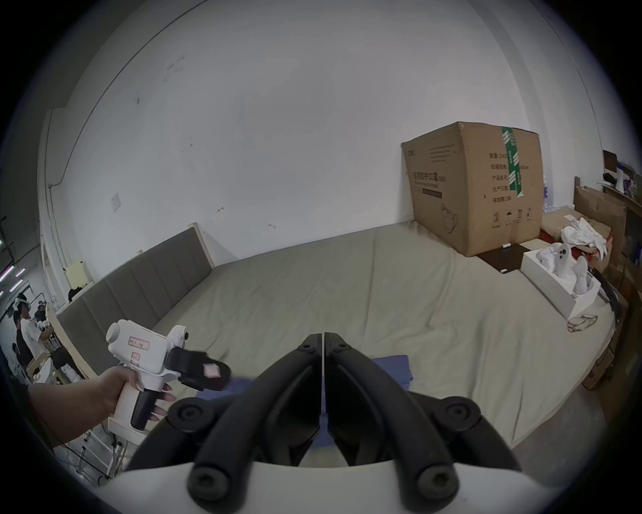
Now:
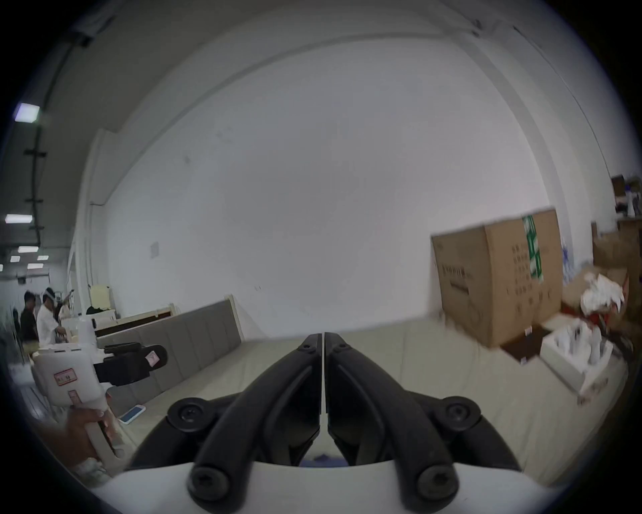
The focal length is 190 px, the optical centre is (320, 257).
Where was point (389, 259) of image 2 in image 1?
[356, 164]
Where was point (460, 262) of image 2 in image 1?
[432, 166]
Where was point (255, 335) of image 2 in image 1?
[225, 258]
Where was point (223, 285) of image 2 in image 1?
[186, 215]
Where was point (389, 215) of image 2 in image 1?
[355, 120]
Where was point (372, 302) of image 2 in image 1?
[340, 210]
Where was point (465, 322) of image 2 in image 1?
[439, 230]
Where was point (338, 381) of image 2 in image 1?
on the gripper
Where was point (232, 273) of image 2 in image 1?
[194, 199]
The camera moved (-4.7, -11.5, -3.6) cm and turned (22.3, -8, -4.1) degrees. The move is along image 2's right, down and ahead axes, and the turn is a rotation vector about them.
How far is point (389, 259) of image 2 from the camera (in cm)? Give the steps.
In image 1: (356, 164)
Lens distortion: too large to triangulate
Depth ≈ 116.9 cm
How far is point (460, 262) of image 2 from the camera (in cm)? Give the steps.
In image 1: (432, 166)
Lens distortion: too large to triangulate
Depth ≈ 76.3 cm
